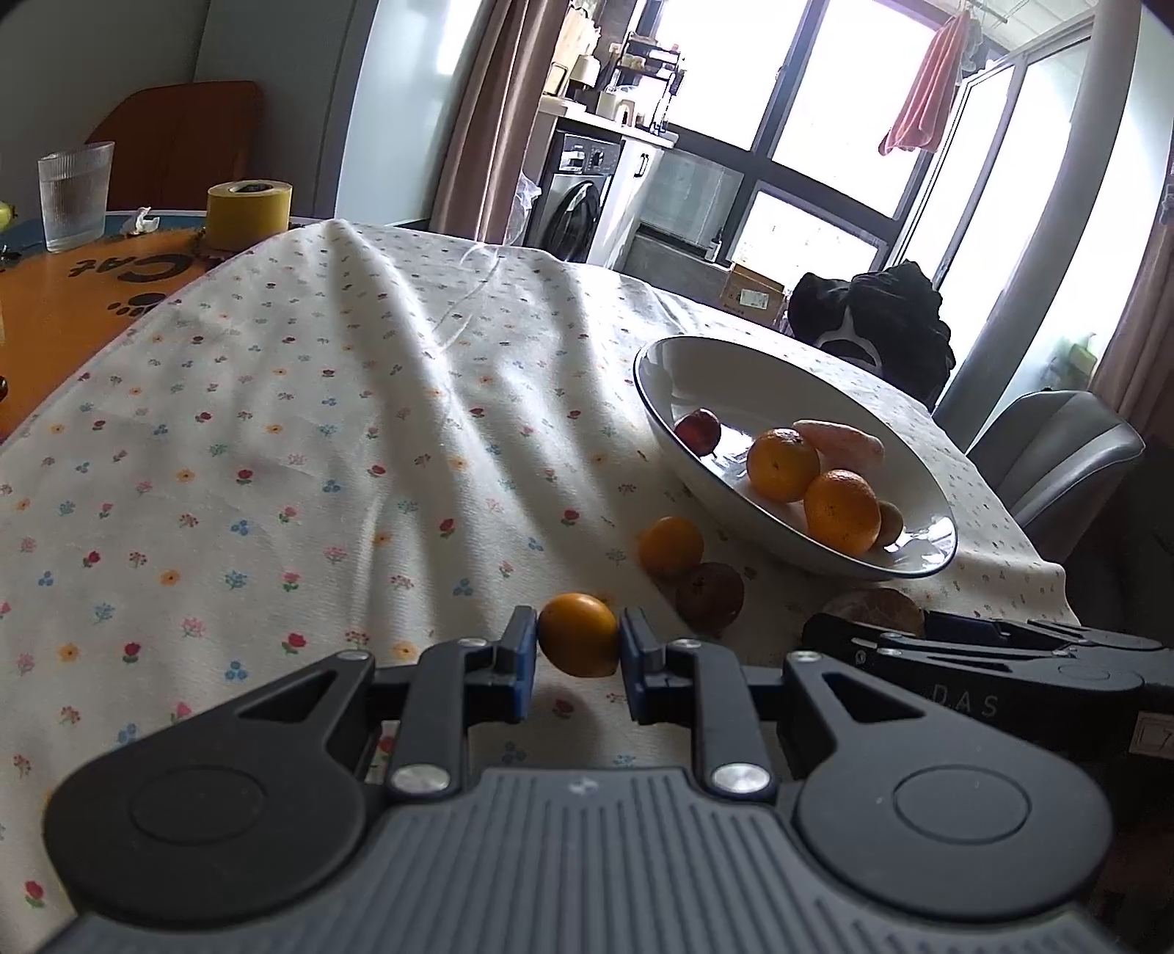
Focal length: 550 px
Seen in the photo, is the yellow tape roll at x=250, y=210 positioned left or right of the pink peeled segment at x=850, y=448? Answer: left
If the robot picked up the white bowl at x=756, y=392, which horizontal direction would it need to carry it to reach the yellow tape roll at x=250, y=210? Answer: left
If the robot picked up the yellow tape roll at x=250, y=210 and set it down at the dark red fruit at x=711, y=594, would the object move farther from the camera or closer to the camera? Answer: closer
